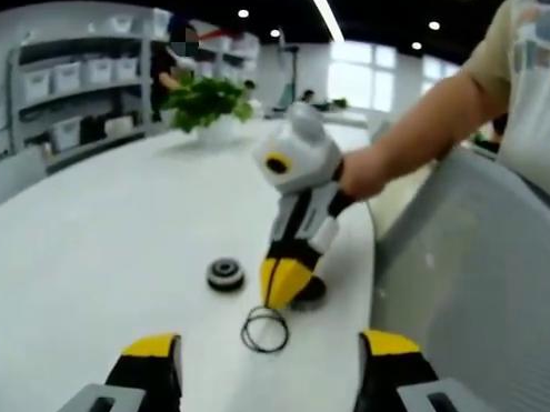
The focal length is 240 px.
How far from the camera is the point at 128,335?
0.570 feet

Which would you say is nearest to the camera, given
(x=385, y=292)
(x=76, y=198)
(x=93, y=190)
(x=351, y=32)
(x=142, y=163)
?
(x=385, y=292)

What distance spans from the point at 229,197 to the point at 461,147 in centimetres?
41.2

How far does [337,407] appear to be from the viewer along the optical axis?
0.432ft

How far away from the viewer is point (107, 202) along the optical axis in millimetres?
436

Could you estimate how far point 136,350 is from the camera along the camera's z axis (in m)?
0.076

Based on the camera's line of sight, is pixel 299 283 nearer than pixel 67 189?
Yes

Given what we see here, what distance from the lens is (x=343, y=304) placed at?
233 mm

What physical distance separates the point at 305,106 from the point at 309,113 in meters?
0.011

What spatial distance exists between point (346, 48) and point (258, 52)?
1.890 m

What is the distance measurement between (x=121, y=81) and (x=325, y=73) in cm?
415.9

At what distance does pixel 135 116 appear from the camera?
2.445 metres

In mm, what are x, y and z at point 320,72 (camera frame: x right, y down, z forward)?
(1011, -2935, 4528)

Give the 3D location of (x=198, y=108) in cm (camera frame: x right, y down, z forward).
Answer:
(-27.3, -36.1, 77.7)

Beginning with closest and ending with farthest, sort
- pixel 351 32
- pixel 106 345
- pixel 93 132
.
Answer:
pixel 106 345
pixel 93 132
pixel 351 32

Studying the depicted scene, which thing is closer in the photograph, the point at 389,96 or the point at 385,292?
the point at 385,292

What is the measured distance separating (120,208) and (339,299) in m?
0.440

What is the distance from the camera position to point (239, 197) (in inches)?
18.29

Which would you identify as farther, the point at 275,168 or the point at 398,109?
the point at 398,109

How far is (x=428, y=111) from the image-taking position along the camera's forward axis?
0.782 ft

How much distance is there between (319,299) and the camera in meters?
0.239

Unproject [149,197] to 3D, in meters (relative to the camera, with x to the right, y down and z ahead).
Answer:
(-0.271, -0.024, 0.461)

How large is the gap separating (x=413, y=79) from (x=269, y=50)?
320.6 centimetres
